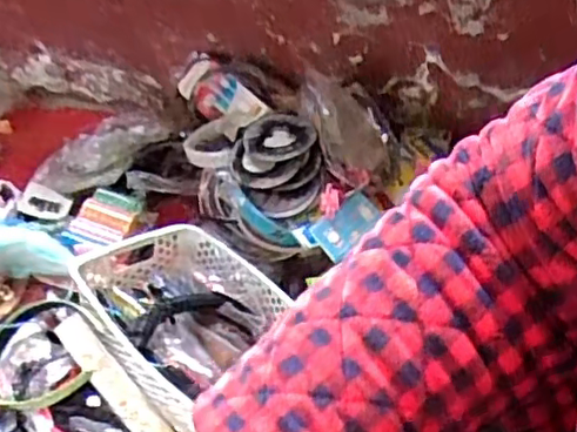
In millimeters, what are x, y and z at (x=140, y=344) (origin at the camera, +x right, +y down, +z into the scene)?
(-171, 153, 883)

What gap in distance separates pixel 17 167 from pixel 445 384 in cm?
125.9

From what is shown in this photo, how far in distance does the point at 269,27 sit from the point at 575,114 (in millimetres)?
1052

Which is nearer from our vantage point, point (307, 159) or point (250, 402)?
point (250, 402)

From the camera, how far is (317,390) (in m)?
0.30

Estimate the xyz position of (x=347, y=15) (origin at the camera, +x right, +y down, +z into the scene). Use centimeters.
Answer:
(9.9, -32.4, 119.6)

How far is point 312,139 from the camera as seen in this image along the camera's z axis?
0.98 meters

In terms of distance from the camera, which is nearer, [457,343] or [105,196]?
[457,343]

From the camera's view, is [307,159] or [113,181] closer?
[307,159]

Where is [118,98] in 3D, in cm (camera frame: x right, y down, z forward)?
(-32.2, -22.6, 149.4)

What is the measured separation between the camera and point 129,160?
1.15 metres

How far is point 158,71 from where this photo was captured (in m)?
1.46

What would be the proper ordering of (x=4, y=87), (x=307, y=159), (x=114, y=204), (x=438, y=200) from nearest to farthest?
(x=438, y=200) < (x=307, y=159) < (x=114, y=204) < (x=4, y=87)

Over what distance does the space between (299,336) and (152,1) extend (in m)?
1.14

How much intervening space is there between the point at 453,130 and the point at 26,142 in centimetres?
79.3

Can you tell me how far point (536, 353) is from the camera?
12.89 inches

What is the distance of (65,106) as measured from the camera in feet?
5.08

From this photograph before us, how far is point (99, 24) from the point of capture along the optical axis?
4.569 ft

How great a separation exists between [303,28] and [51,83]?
0.57m

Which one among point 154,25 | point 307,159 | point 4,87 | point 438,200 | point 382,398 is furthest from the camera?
point 4,87

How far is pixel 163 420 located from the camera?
0.85 metres

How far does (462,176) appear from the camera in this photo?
341 millimetres

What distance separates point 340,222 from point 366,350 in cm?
67.3
